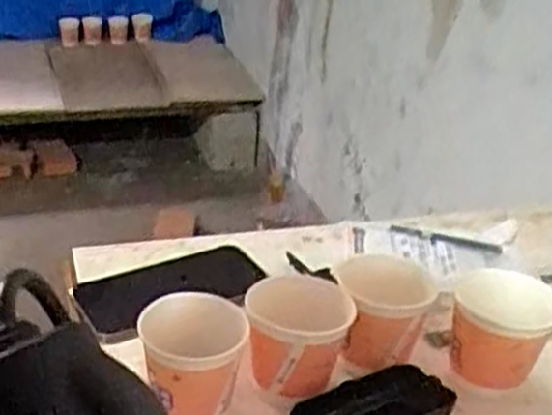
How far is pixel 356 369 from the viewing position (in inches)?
20.64

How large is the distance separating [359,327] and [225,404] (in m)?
0.11

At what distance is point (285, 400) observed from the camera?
0.50 meters

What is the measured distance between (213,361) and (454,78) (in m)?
1.09

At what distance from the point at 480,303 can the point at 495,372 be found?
0.158 feet

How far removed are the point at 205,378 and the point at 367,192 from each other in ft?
3.99

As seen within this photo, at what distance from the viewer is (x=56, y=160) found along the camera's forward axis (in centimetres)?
224.3

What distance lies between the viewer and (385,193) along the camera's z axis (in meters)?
1.58

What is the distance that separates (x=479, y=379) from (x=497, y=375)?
0.01 meters

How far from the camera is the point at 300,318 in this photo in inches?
19.04

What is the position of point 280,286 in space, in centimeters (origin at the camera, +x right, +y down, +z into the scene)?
(0.3, 5.4, 49.9)

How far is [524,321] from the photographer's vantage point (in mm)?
510

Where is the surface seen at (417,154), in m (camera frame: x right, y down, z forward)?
(0.269, -0.096, 1.519)

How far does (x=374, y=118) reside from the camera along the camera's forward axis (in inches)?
66.74

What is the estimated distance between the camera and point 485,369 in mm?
517

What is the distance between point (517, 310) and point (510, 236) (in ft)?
0.72

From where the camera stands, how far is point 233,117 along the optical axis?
7.312 ft

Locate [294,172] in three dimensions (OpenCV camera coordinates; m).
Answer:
(0.045, -0.088, 2.086)
